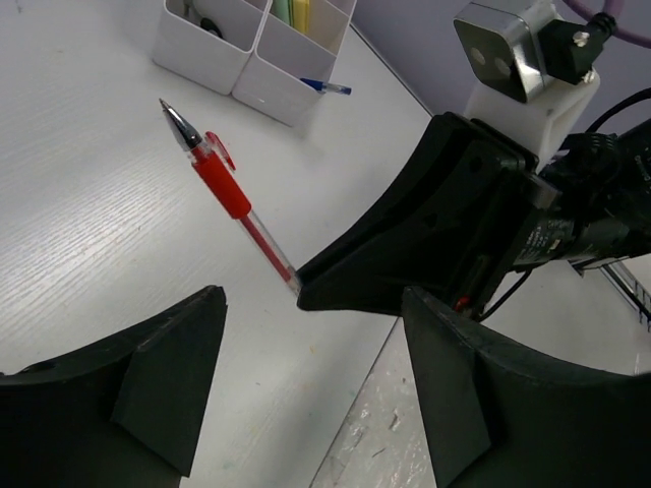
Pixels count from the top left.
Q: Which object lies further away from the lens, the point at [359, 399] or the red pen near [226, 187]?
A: The point at [359, 399].
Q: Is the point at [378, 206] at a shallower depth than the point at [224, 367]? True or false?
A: True.
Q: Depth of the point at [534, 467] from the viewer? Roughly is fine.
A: Approximately 62 millimeters.
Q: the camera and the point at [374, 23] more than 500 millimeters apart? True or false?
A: True.
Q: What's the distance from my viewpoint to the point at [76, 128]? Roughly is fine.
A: Approximately 362 millimeters.
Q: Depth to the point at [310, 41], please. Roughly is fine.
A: Approximately 450 millimeters.
